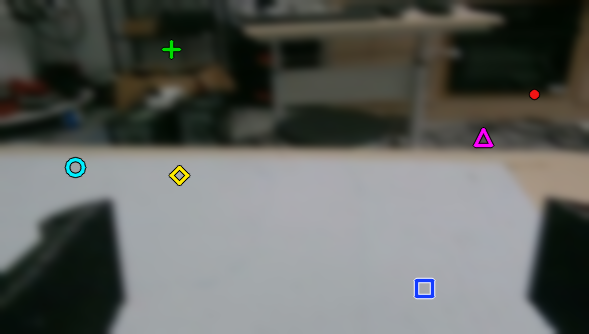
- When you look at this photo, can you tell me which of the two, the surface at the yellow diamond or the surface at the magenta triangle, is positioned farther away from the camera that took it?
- The surface at the magenta triangle is farther.
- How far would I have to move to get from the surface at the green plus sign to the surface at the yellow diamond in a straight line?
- Somewhere around 3.07 metres.
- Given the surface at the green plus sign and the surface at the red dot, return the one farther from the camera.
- The surface at the green plus sign is the farther one.
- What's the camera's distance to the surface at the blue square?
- The depth is 0.26 metres.
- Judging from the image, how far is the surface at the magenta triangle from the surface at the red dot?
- It's about 0.41 metres.
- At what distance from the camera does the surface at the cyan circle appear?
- The depth is 0.43 metres.
